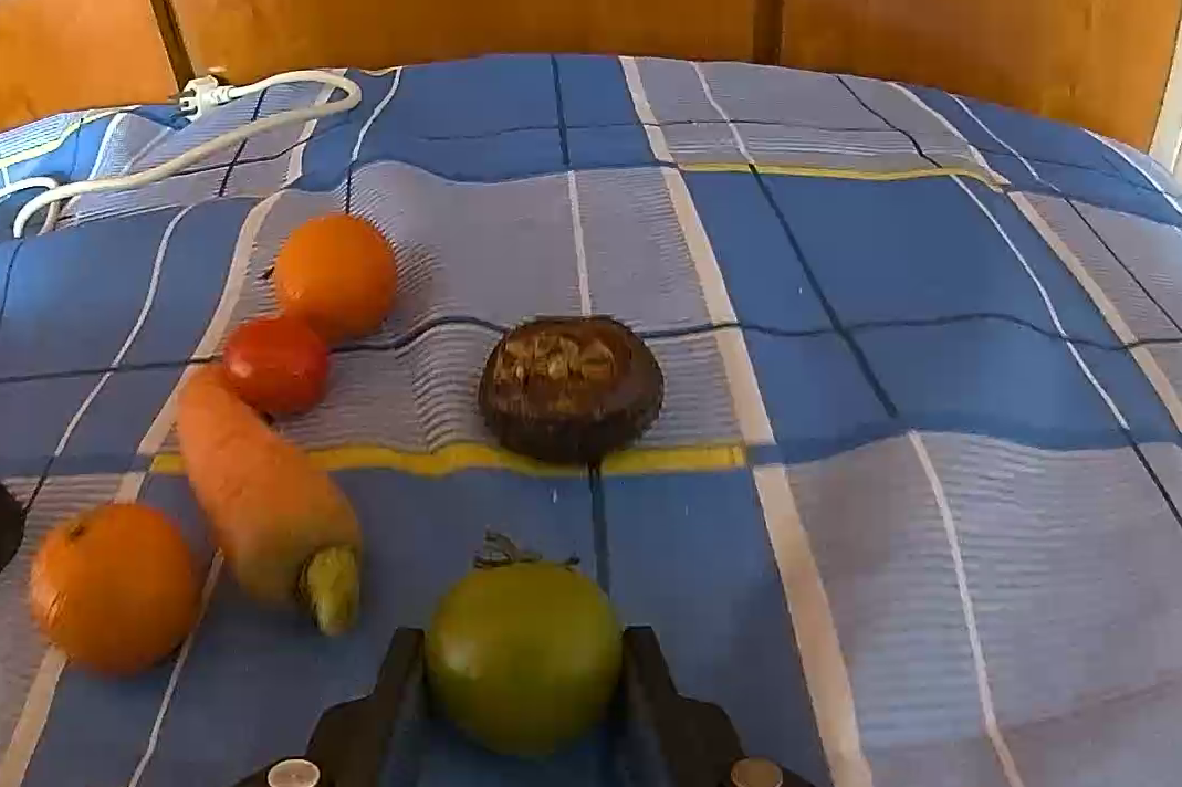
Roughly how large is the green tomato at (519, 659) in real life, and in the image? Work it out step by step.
Physical size ~ 3.5 cm
Endpoints: (481, 745), (564, 560)
Apparent size = sqrt((564 - 481)**2 + (745 - 560)**2) = 203 px
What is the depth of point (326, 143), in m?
0.293
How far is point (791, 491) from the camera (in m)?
0.149
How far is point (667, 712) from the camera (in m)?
0.094
